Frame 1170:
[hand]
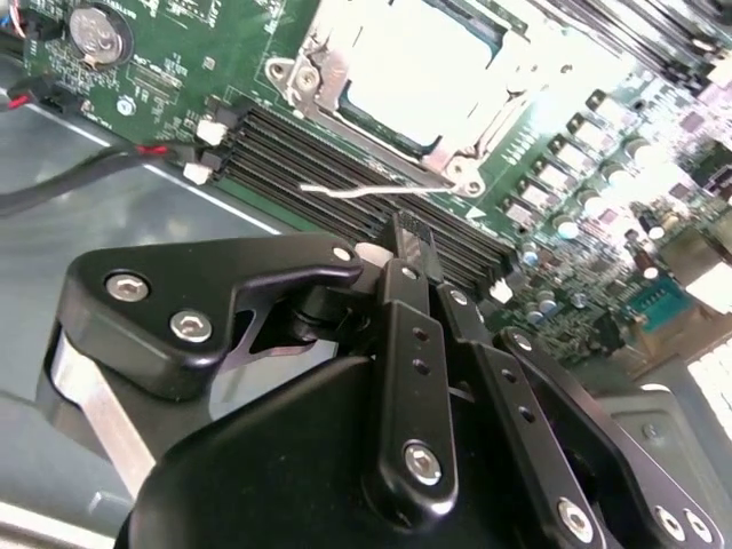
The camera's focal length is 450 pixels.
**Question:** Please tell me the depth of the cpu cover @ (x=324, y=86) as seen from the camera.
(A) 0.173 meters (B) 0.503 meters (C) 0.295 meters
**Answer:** (A)

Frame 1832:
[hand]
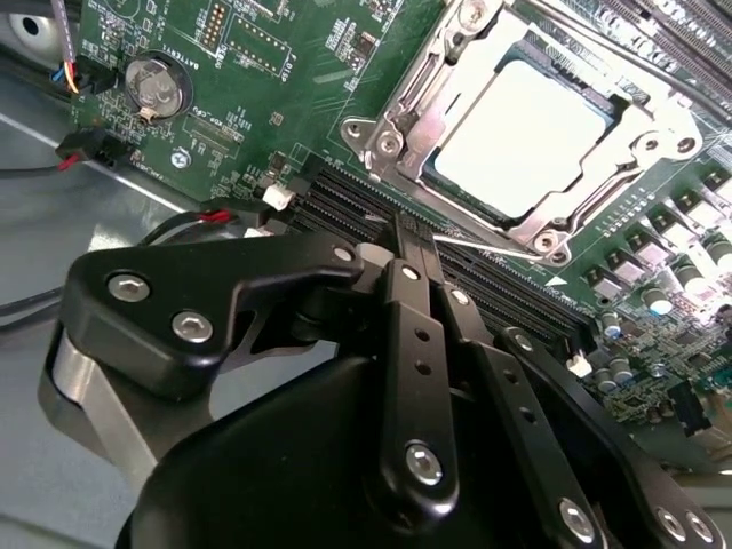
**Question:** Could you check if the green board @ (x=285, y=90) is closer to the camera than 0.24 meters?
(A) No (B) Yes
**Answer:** (B)

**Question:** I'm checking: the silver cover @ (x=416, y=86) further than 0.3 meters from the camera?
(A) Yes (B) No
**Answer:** (B)

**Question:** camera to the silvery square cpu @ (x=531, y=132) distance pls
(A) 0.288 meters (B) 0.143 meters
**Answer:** (B)

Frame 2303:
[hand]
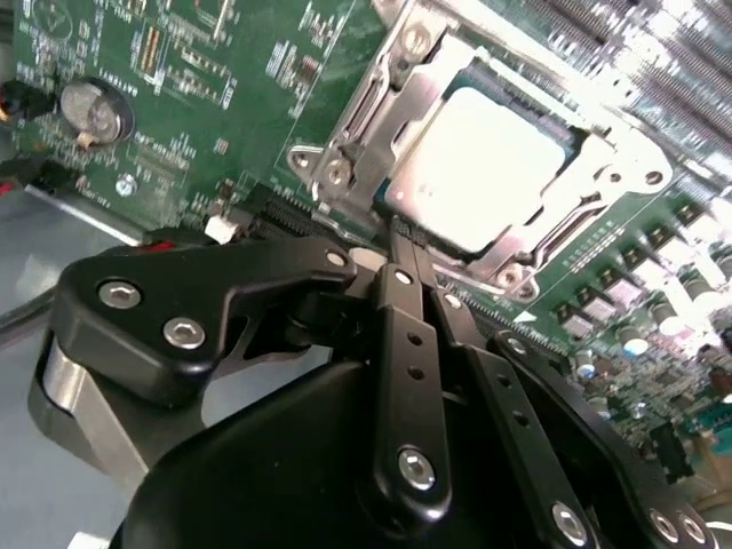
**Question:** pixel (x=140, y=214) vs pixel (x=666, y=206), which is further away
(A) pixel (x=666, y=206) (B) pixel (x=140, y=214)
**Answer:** (B)

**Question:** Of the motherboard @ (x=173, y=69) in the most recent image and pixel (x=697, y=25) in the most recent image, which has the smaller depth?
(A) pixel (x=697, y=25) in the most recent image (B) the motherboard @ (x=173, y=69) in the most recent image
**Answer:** (A)

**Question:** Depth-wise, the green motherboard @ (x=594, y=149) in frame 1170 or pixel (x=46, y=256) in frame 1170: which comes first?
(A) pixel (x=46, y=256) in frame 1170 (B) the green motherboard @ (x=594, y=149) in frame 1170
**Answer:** (A)

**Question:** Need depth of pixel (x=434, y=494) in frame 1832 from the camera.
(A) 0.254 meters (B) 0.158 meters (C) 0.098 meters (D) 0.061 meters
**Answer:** (D)

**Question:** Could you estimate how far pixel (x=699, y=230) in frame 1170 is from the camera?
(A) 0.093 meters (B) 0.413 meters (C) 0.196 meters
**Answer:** (C)

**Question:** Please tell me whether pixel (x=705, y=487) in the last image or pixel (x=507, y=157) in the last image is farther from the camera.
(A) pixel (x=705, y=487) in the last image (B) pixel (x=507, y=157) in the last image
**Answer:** (A)

